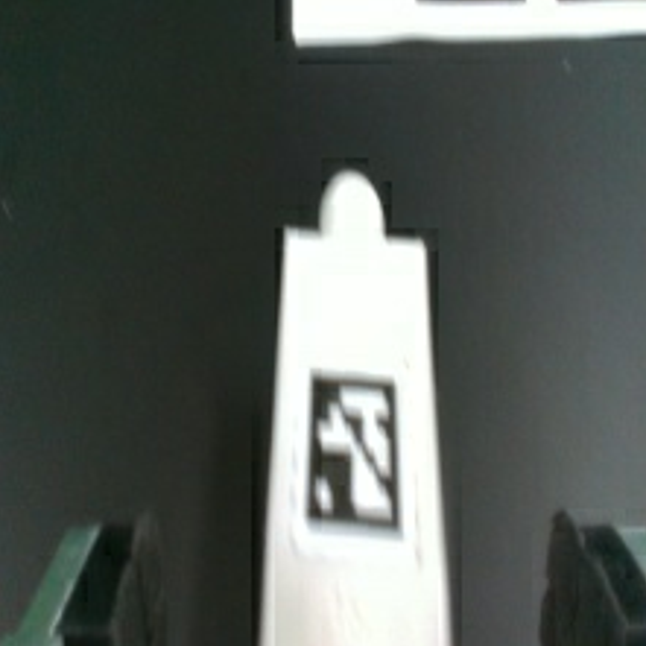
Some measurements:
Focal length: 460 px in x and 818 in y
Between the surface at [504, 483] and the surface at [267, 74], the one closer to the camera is the surface at [504, 483].
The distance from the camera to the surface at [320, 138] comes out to 17.4 cm.
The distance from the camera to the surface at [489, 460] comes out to 13.4 cm.
